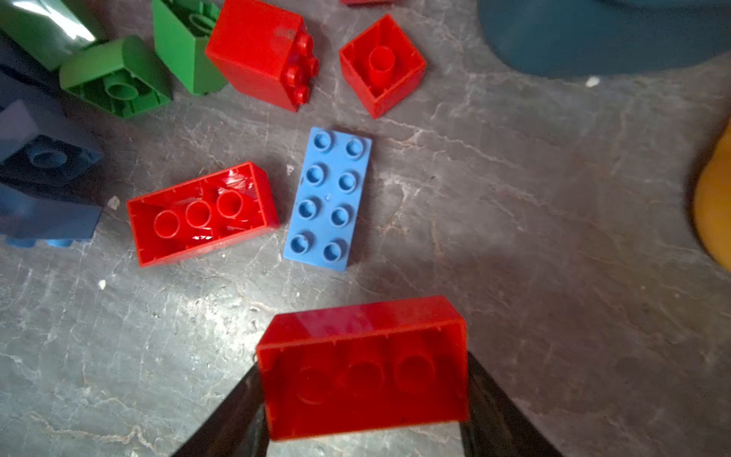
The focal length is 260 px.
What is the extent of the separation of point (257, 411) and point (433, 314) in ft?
0.200

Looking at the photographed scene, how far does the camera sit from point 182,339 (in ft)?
0.470

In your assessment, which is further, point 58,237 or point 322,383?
point 58,237

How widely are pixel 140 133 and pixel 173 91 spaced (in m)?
0.030

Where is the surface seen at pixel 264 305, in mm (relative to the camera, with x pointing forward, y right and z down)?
(144, -54, 44)

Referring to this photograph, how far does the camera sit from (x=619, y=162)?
0.146 meters

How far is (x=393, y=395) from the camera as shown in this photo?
0.266 ft

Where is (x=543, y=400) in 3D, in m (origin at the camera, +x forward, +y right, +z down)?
(0.138, 0.098, 0.090)

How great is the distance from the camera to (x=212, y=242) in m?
0.122

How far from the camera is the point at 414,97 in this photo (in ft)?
0.493

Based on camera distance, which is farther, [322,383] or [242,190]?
[242,190]

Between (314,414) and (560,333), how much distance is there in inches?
5.39

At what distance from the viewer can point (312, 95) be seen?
15.2cm

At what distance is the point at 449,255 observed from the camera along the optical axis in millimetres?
144

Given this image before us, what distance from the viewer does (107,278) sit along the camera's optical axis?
14.6cm

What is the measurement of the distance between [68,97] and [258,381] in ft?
0.654

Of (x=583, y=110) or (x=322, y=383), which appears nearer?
(x=322, y=383)

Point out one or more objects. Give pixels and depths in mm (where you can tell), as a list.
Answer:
- upside-down red brick (202, 213): 131 mm
- flat blue brick (328, 198): 128 mm
- long red brick (364, 347)
